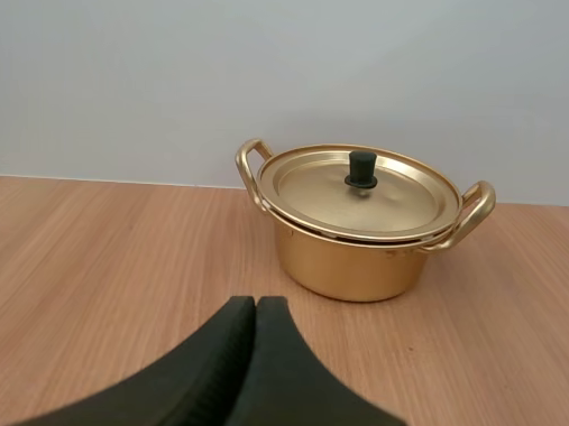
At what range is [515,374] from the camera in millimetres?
285

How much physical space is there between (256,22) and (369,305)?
0.928 feet

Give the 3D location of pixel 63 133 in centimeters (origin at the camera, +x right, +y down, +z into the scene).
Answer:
(-23.6, -8.5, 47.3)

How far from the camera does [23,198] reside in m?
0.461

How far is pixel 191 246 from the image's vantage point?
0.402 meters

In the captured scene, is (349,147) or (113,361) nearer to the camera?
(113,361)

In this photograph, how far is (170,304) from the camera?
0.333 meters

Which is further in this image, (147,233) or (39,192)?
(39,192)

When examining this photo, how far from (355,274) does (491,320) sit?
0.117m

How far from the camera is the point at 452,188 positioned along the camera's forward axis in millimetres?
351

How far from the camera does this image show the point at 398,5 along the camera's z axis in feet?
1.336

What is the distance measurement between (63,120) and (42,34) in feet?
0.282

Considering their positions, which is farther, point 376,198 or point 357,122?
point 357,122

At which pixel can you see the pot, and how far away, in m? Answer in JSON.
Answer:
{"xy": [364, 231], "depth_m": 0.301}

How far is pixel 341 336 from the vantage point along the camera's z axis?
31.1cm

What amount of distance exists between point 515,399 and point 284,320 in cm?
23.5

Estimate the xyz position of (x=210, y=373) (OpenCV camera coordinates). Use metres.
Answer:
(-0.013, 0.028, 0.076)

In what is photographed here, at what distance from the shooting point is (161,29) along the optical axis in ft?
1.379
